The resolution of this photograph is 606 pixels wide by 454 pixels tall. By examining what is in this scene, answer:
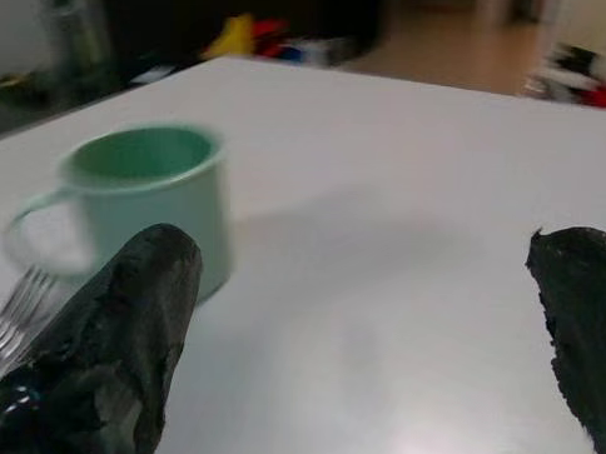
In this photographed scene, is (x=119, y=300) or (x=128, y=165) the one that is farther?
(x=128, y=165)

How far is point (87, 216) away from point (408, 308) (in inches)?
6.80

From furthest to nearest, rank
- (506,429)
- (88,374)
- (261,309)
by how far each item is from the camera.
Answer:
(261,309) → (506,429) → (88,374)

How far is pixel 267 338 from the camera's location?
0.849ft

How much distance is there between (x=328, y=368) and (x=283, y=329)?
0.034m

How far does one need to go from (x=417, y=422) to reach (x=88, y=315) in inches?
7.13

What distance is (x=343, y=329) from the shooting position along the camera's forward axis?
26.2 cm

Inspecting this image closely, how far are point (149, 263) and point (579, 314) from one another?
0.232ft

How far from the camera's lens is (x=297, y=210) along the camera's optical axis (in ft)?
1.160

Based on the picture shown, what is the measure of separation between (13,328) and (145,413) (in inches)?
8.81

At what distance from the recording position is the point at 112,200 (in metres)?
0.251

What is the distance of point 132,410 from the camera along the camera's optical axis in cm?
7.1

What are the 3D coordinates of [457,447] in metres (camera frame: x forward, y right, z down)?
(0.205, 0.062, 0.089)

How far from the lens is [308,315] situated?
27.0 cm

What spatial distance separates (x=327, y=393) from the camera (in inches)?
9.03

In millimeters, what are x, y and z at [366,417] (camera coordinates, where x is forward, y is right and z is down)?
(219, 27, 81)

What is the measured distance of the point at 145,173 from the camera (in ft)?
1.029

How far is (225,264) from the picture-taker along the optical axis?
0.299m

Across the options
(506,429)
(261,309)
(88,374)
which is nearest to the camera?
(88,374)

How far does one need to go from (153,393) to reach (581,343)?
0.224 ft

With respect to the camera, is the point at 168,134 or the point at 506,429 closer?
the point at 506,429

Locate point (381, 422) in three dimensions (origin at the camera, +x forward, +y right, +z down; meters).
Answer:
(0.216, 0.033, 0.083)

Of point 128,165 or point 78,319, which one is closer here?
point 78,319
